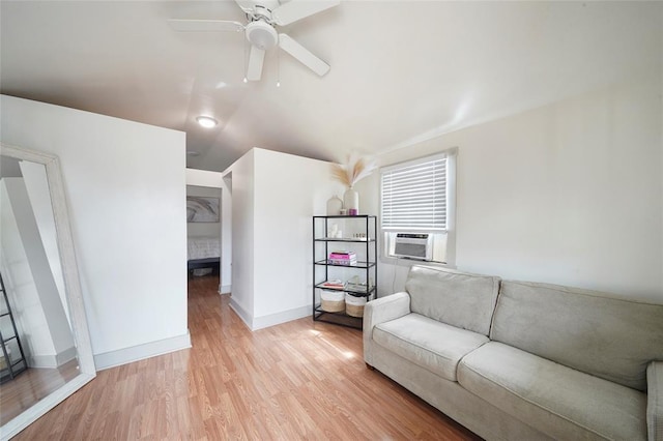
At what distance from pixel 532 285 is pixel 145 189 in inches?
134

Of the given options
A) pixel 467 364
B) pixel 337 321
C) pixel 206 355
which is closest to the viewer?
pixel 467 364

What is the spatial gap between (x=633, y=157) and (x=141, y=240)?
3.90 m

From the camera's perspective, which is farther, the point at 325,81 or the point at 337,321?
the point at 337,321

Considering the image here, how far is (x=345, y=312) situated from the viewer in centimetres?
319

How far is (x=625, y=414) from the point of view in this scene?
1.02 m

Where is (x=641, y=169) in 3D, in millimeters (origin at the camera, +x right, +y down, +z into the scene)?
(1974, -326, 1469)

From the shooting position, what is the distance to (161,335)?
90.6 inches

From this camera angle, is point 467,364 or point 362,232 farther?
point 362,232

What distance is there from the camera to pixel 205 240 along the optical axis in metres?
5.45

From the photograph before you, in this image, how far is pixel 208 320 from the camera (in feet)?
10.1

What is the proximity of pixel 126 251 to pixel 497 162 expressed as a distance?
3513 millimetres

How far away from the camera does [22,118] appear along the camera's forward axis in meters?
1.81

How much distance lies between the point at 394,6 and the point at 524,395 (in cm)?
244

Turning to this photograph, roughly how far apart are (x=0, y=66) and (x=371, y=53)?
285 cm

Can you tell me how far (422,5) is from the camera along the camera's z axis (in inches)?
60.4

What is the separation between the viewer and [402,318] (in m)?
2.08

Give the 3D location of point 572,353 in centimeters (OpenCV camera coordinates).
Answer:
(146, 80, 140)

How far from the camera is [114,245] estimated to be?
2105mm

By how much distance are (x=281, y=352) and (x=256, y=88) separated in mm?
2825

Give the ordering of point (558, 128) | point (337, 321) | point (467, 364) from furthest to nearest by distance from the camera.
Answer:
point (337, 321) → point (558, 128) → point (467, 364)

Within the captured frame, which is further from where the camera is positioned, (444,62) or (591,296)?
(444,62)

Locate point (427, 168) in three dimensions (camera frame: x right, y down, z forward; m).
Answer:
(1.09, -0.60, 2.64)
